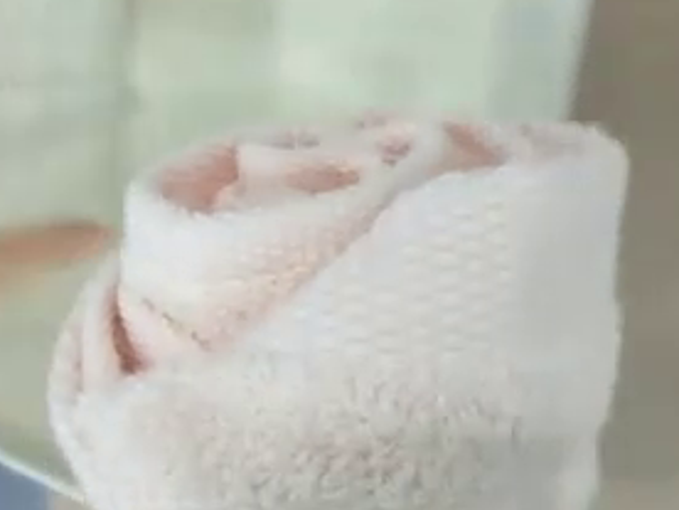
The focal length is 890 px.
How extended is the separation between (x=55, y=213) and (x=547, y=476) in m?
0.355

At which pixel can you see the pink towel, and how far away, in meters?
(360, 439), 0.089 meters

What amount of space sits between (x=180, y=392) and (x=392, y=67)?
0.308 m

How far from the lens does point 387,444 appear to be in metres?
0.089

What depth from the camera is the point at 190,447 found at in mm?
91

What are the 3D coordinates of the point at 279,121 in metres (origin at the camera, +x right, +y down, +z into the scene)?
(-0.028, -0.062, 0.409)

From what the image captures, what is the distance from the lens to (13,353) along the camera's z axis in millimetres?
379

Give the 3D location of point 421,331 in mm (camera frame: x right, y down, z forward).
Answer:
(8, 8, 88)

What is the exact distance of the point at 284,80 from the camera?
1.319 ft

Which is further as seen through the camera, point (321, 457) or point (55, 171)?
point (55, 171)

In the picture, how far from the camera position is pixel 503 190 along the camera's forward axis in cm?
8.7

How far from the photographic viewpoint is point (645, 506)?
405 millimetres

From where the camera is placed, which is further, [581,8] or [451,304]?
[581,8]

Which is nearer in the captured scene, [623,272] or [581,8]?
[581,8]

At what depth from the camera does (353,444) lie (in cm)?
8.9

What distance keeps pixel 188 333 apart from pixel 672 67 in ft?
0.992

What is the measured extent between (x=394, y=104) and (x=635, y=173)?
108mm

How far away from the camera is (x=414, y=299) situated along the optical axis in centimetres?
8.8
